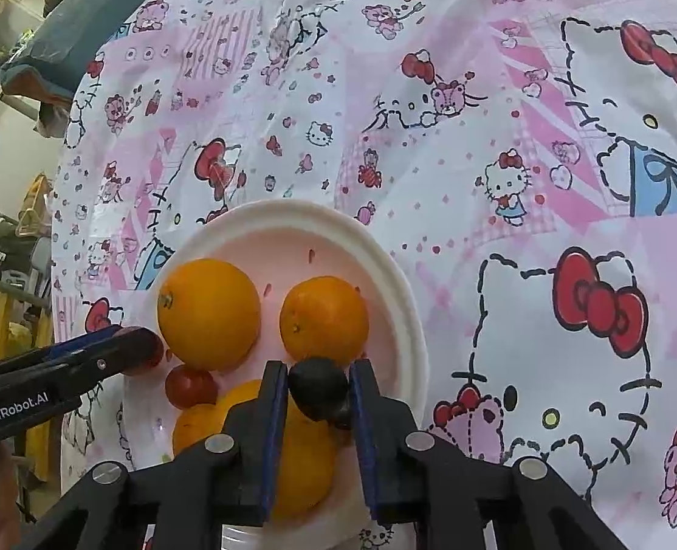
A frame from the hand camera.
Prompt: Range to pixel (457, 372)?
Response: 0.146 m

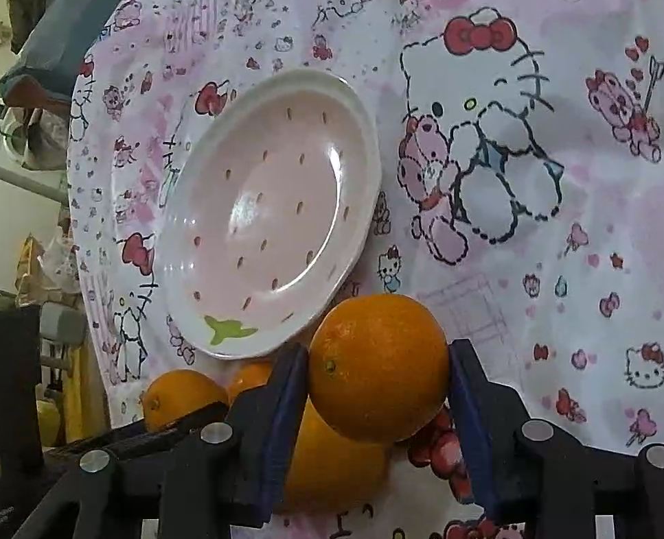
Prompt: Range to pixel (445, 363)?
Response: 0.110 m

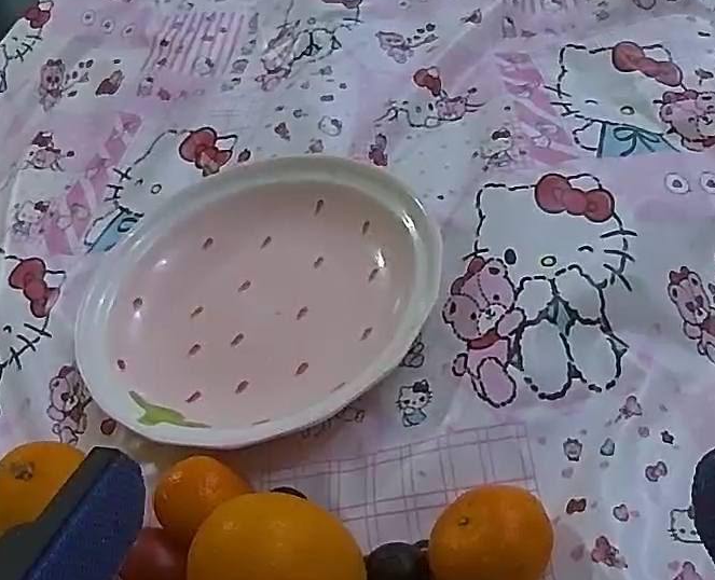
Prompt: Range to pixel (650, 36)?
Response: 0.429 m

